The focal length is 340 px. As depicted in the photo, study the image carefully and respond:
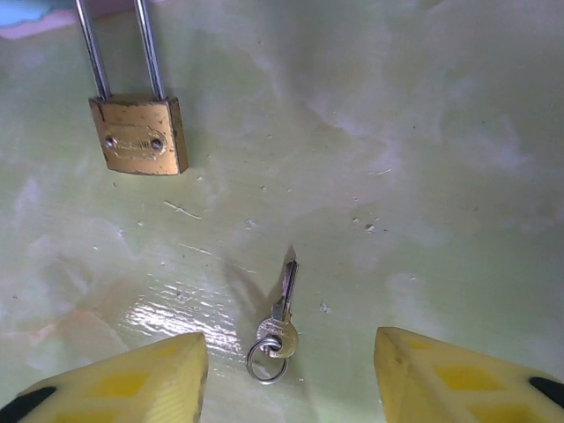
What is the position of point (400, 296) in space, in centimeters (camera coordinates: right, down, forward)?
(3.9, 2.8, 11.4)

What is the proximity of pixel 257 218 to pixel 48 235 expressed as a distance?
0.092 m

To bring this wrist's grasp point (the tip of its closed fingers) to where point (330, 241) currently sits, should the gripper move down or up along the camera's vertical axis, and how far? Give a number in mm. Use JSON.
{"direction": "up", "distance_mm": 26}

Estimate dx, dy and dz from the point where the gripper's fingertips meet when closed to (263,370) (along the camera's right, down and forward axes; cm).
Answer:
(-0.9, 2.1, 3.0)

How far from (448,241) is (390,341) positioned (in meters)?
0.046

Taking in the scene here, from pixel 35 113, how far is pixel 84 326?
0.092m

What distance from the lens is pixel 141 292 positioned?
133 mm

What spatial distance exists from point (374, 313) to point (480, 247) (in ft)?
0.131

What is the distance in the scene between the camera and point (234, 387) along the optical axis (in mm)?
125

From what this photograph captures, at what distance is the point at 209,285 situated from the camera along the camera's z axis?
128mm

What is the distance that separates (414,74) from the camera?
0.371 ft

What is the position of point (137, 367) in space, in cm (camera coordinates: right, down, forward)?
(-3.1, 3.3, 7.2)

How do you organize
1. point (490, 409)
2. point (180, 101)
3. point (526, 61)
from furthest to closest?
point (180, 101) > point (526, 61) > point (490, 409)

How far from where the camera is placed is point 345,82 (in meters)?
0.118

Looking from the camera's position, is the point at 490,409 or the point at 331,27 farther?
the point at 331,27

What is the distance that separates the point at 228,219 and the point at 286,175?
0.088 feet

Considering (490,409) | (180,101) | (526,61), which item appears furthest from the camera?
(180,101)

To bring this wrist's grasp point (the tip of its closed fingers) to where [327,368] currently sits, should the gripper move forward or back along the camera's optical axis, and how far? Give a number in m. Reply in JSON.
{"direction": "forward", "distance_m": 0.026}

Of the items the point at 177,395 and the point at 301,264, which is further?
the point at 301,264

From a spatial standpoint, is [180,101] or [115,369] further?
[180,101]

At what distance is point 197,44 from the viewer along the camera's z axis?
0.424ft

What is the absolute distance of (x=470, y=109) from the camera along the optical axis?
0.359ft

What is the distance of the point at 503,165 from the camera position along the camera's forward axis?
0.353 ft

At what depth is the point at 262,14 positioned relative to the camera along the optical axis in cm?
12.4

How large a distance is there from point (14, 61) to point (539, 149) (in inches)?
8.07

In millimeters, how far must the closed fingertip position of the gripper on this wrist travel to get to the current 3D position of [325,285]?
31

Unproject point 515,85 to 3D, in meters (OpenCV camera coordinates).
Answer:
(0.073, -0.040, 0.107)
